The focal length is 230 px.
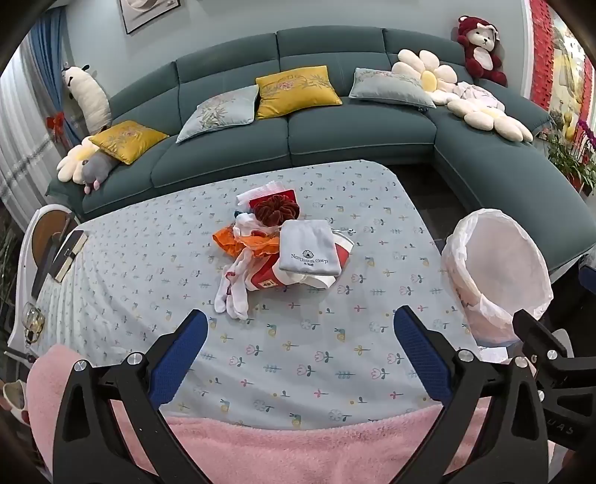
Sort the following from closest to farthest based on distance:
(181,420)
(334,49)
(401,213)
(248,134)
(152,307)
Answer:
(181,420) → (152,307) → (401,213) → (248,134) → (334,49)

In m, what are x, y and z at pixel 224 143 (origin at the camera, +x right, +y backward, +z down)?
(-0.332, -0.923, -0.438)

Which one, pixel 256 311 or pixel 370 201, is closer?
pixel 256 311

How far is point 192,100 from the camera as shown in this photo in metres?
1.191

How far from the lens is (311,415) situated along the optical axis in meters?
0.226

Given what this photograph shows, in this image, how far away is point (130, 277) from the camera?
1.364ft

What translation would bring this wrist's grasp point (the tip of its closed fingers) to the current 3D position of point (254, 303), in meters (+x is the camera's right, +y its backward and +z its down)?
(-0.069, -0.216, 0.062)

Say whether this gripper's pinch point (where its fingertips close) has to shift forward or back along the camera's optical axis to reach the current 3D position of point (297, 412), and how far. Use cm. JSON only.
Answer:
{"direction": "forward", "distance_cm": 10.0}

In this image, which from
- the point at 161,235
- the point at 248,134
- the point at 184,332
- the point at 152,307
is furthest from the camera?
the point at 248,134

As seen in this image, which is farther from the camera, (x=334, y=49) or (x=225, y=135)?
(x=334, y=49)

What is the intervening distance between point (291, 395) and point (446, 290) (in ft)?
0.909

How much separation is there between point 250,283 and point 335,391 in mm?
197

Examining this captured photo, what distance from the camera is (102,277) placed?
1.401ft

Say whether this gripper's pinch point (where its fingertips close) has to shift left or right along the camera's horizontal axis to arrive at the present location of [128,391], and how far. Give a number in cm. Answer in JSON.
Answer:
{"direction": "left", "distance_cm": 5.5}

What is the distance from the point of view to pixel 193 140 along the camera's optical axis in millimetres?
982

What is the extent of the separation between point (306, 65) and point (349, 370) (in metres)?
1.511

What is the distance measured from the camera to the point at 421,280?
0.327 m

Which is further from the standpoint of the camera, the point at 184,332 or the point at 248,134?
the point at 248,134

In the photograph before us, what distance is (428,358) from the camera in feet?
0.242

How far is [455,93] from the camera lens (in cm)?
100.1

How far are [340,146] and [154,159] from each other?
3.153 feet

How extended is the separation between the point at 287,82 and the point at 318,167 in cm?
78.0

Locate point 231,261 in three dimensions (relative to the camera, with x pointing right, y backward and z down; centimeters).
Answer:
(-12.3, -40.9, 3.7)

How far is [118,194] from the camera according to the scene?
0.957 metres

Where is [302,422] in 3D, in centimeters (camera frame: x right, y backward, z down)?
(0.4, -22.1, 22.5)

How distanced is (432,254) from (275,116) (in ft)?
3.226

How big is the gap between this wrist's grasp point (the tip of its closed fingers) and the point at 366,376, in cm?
20.4
